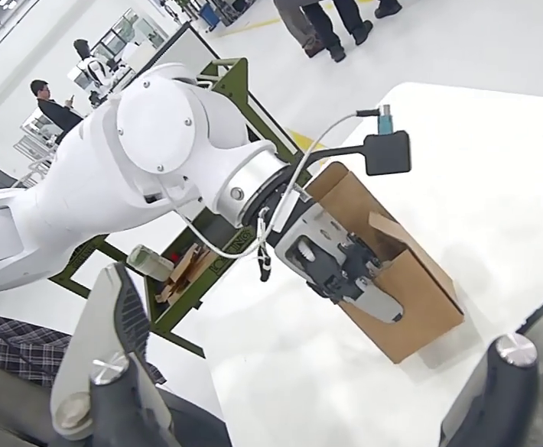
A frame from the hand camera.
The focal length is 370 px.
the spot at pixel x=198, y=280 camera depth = 1068 mm
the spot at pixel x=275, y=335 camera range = 523 mm
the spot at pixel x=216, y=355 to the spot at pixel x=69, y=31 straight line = 5921 mm
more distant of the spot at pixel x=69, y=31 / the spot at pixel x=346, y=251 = the spot at pixel x=69, y=31
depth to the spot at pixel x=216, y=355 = 596 mm
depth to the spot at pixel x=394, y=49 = 2033 mm
